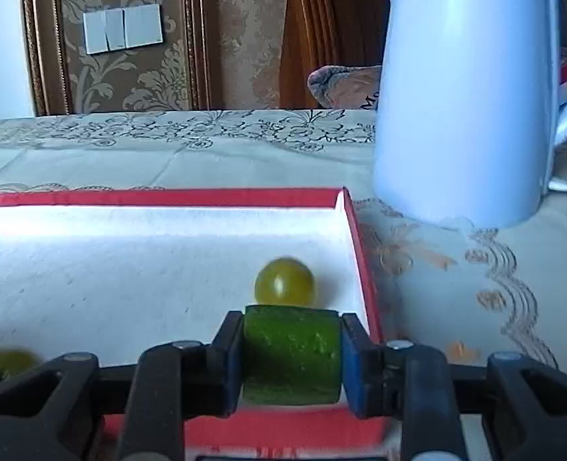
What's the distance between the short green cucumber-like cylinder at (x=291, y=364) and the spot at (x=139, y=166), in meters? 0.395 m
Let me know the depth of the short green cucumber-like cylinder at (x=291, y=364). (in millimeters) 126 mm
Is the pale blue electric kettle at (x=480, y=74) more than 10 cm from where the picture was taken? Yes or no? yes
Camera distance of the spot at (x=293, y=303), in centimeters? 25.4 cm
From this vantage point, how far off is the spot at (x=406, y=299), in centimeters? 28.3 cm
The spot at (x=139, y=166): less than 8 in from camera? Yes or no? no
